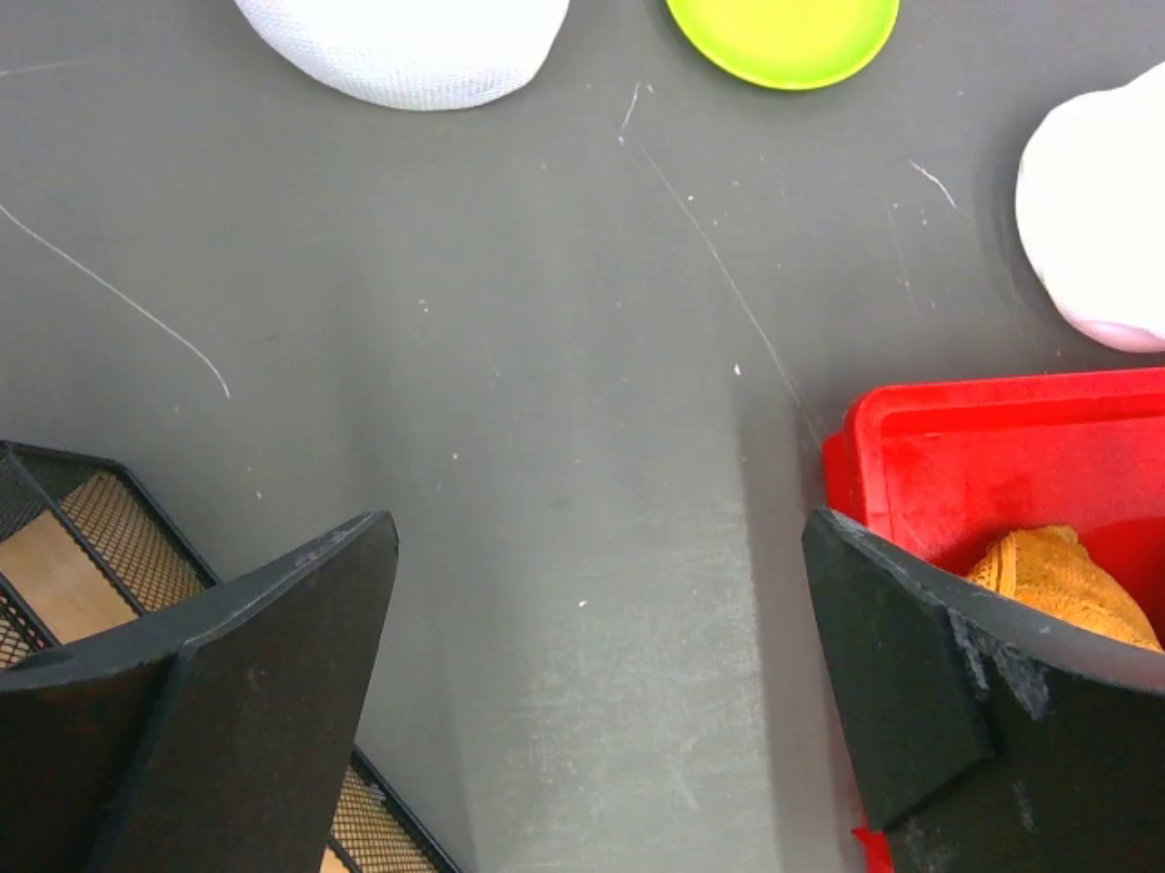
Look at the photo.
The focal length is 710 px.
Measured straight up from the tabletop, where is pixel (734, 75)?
16 mm.
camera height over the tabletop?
397 mm.
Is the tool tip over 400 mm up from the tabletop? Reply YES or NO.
NO.
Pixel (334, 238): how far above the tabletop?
0 mm.
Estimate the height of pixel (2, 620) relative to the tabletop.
160 mm.
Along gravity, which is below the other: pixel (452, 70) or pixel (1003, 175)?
Pixel (1003, 175).
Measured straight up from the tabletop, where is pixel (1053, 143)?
35 mm.
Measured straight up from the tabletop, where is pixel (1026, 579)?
47 mm.
